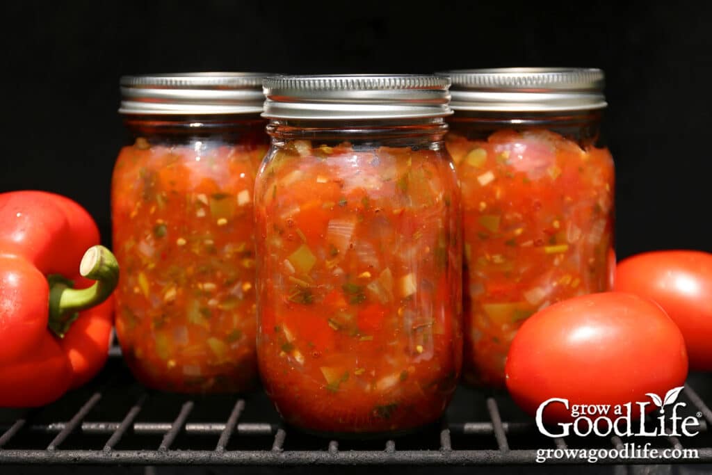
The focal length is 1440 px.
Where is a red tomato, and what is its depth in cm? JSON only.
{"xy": [594, 353], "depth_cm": 53.6}
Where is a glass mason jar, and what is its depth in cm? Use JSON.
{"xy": [357, 255], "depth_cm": 53.5}
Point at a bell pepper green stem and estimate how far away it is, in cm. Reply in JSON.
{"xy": [82, 297], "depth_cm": 58.8}
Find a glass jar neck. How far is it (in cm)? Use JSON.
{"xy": [359, 130], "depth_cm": 53.4}
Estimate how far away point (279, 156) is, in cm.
55.0
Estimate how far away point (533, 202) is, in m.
0.576
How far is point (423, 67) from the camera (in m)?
0.669
